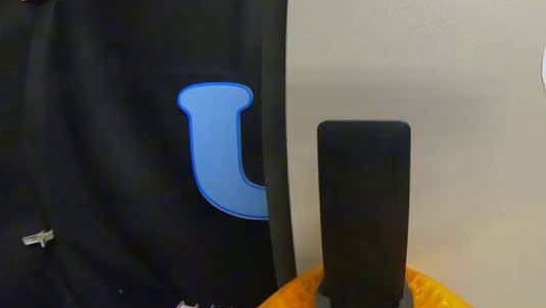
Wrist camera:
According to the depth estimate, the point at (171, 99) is 59.3 cm from the camera.
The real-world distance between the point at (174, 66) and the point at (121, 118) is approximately 17.0 cm.
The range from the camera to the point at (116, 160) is 64.2 cm.
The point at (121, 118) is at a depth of 63.4 cm.
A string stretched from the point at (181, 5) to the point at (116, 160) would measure 36.6 cm.
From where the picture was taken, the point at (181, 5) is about 56.7 cm away.
